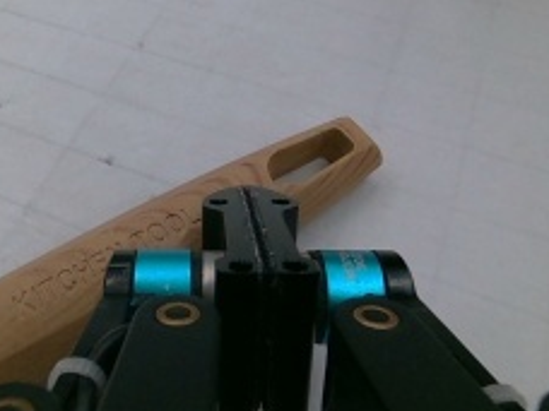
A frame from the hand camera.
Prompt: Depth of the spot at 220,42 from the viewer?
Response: Depth: 16 centimeters.

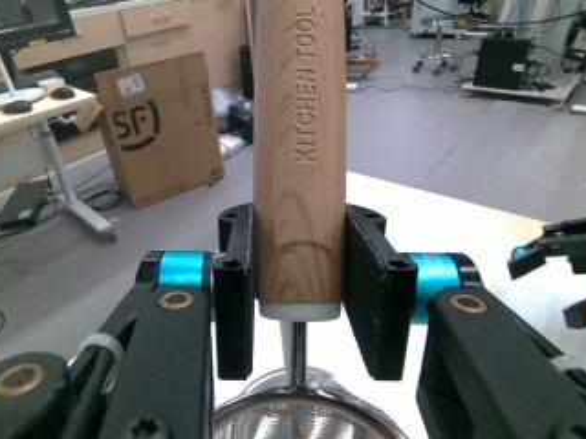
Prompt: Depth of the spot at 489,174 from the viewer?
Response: Depth: 207 centimeters.

